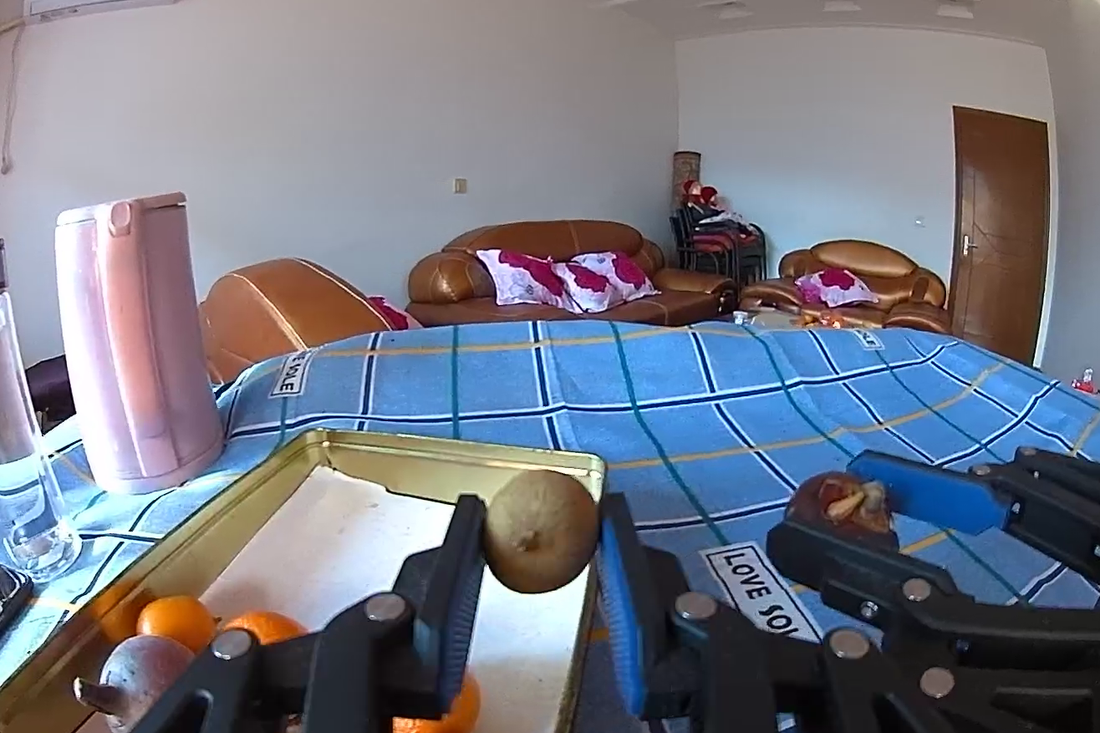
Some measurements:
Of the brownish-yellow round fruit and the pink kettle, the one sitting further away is the pink kettle.
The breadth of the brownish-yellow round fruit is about 0.024 metres.
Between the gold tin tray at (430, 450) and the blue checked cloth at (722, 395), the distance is 0.277 metres.
